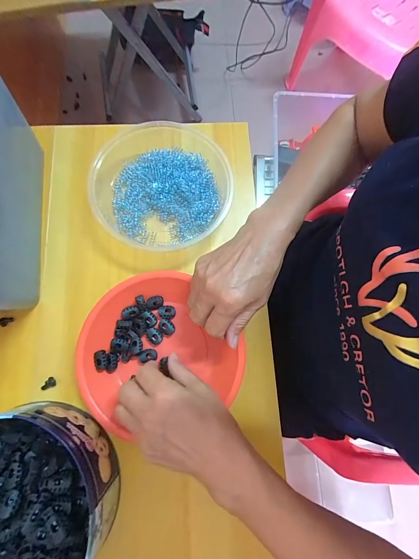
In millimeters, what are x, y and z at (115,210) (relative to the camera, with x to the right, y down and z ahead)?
(-134, -98, 375)

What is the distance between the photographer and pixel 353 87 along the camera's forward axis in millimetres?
1173

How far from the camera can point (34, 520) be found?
238mm

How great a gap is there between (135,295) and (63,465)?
0.618 ft

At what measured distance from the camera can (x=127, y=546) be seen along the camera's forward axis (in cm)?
30.6

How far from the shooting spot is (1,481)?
258 millimetres

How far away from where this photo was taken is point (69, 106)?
40.82 inches

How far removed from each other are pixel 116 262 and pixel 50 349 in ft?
0.45

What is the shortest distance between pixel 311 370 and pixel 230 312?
22.2cm

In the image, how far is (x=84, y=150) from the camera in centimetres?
43.0

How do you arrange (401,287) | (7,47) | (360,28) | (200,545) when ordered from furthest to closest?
(7,47) → (360,28) → (200,545) → (401,287)

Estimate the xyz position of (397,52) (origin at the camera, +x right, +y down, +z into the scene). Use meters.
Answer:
(0.517, -0.624, 0.724)

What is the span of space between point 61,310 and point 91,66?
125.4 centimetres

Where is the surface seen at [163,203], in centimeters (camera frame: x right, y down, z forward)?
(-6.5, -10.9, 37.5)

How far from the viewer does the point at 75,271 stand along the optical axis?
0.36 metres

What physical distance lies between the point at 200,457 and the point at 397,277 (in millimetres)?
213

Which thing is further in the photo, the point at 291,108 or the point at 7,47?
the point at 7,47

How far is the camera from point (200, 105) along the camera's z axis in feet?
3.52

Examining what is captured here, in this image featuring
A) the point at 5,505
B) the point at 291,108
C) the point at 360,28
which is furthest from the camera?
the point at 360,28

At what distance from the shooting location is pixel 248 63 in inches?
42.10

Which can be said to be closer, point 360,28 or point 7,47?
point 360,28

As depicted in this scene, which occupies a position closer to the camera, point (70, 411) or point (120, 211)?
point (70, 411)

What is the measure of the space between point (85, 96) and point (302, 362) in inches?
56.35
